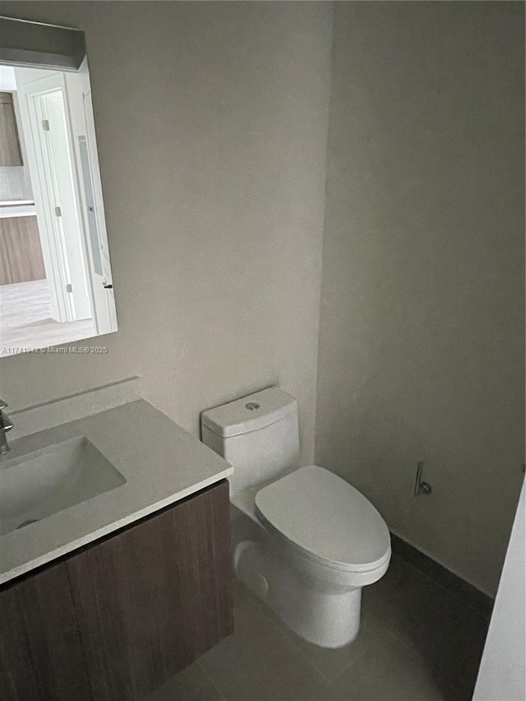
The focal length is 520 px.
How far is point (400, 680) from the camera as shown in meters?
1.66

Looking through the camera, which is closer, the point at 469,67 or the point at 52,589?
the point at 52,589

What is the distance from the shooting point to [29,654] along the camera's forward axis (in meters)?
1.09

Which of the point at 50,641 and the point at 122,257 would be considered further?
the point at 122,257

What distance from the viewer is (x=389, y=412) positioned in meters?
2.01

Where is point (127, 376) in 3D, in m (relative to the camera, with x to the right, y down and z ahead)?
(-0.43, 0.08, 1.65)

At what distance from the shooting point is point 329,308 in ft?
6.92

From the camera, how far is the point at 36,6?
4.03 feet

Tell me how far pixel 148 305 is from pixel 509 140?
115 cm

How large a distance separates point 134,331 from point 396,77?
1158mm

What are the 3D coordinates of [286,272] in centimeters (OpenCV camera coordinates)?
(9, -30, 197)

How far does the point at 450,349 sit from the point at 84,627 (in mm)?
1329

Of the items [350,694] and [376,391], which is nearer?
[350,694]

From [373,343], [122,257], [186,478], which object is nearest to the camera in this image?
[186,478]

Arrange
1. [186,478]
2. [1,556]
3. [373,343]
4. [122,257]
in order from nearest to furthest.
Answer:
[1,556] < [186,478] < [122,257] < [373,343]

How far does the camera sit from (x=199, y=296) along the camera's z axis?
174cm

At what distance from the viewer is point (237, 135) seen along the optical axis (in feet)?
5.46

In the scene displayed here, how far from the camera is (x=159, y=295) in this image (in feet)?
5.37

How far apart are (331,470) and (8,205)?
1.68 meters

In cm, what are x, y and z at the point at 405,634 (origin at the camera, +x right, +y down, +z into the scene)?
(50, 100, 182)

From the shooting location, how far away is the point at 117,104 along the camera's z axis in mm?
1402

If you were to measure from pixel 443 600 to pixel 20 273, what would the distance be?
1.84 meters

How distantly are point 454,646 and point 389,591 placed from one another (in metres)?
0.29
